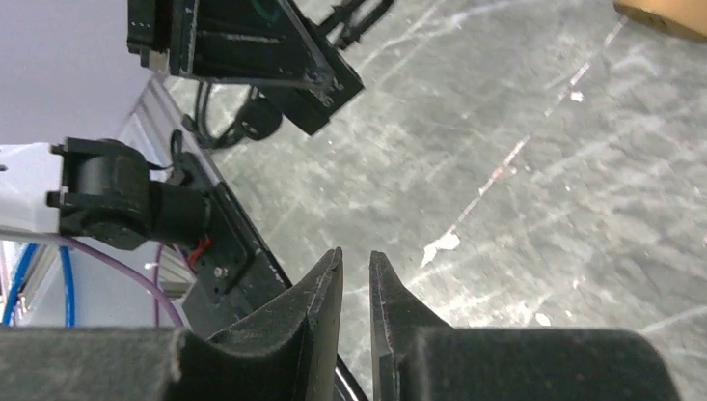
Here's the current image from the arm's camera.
how far away is the point at (623, 280) from the point at (446, 282)
Use centimeters. Format: JSON
=> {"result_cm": 10.8}
Can you tell if the point at (455, 36) is closer to the camera than the point at (551, 243)? Format: JSON
=> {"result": false}
Estimate the camera's range to the point at (451, 278). Use centimeters. Format: JSON
=> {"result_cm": 28.8}
So how far away from us is the point at (446, 282) in this picture in centimeters? Format: JSON
=> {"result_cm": 29.0}
